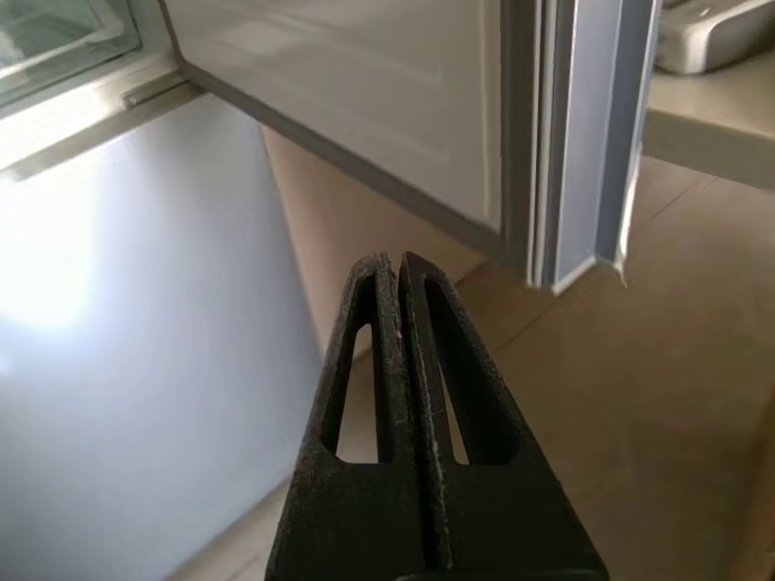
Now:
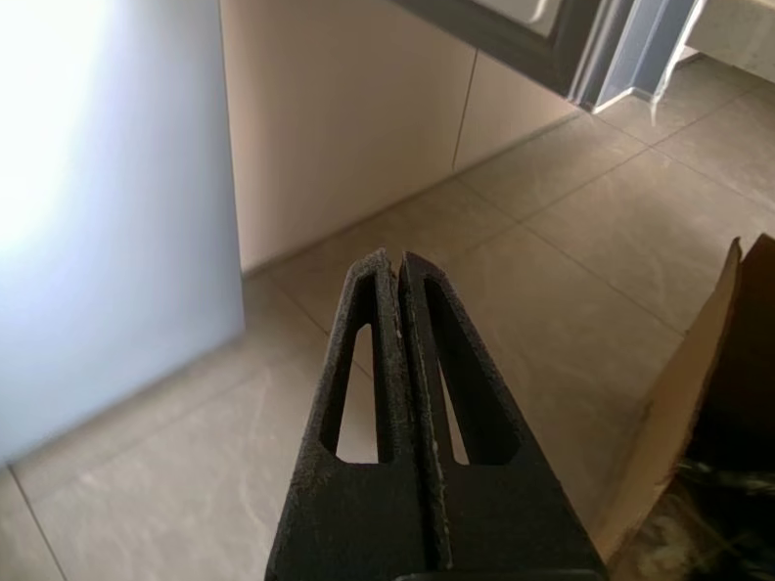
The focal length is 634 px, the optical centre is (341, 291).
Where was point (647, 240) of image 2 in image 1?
[725, 267]
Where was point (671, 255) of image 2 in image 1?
[755, 279]
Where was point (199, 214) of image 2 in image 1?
[282, 340]
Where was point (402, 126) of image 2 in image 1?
hidden
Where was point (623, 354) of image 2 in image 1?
[723, 392]
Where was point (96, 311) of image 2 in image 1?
[206, 443]
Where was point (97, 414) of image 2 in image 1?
[220, 533]
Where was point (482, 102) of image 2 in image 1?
hidden
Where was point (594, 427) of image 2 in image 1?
[706, 476]
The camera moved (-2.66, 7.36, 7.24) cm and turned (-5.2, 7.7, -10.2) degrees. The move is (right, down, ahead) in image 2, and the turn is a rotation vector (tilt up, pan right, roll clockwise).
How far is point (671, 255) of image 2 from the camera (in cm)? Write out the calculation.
Match in image 1: (755, 279)
Lens distortion: small
Corrected for the turn = (755, 279) rotated by (5.2, -7.7, 10.2) degrees = (644, 286)
Parallax in y = 286 − 255 = 31 px
Pixels from centre = 286 − 291 = -5 px
Depth = (focal length × move down − pixels from centre × move ahead) ÷ parallax = (634 × 7.36 − (-5) × 7.24) ÷ 31 = (4666.24 − (-36.2)) ÷ 31 = 4702.44 ÷ 31 = 151.7 cm
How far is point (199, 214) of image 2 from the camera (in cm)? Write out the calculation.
Match in image 1: (282, 340)
Lens distortion: small
Corrected for the turn = (282, 340) rotated by (5.2, -7.7, 10.2) degrees = (192, 264)
Parallax in y = 264 − 214 = 50 px
Pixels from centre = 264 − 291 = -27 px
Depth = (focal length × move down − pixels from centre × move ahead) ÷ parallax = (634 × 7.36 − (-27) × 7.24) ÷ 50 = (4666.24 − (-195.48)) ÷ 50 = 4861.72 ÷ 50 = 97.2 cm
